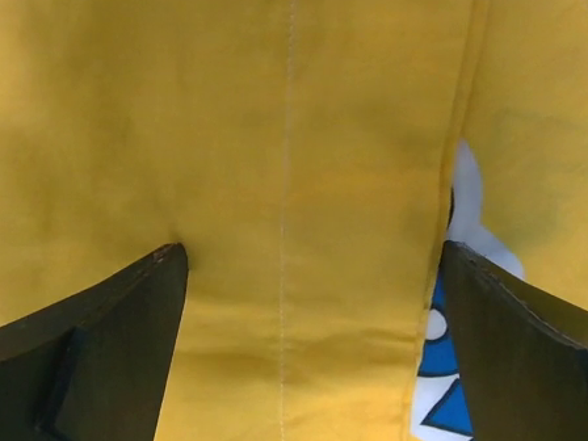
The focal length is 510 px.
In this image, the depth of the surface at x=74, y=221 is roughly 5.7 in.
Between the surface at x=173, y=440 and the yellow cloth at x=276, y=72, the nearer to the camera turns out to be the yellow cloth at x=276, y=72.
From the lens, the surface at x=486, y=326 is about 4.3 in away.
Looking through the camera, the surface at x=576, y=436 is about 2.8 in away.
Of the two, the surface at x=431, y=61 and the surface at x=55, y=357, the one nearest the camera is the surface at x=55, y=357.
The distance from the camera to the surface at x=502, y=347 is 3.9 in.
